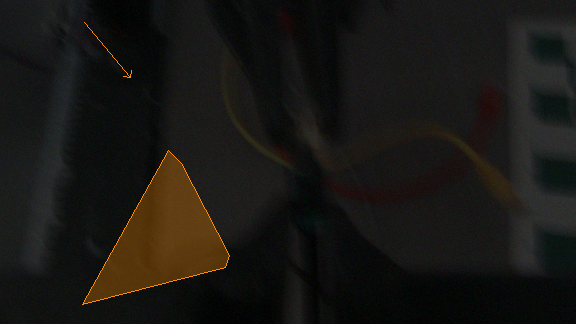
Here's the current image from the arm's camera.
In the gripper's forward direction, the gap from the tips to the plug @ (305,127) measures 0.3 in.
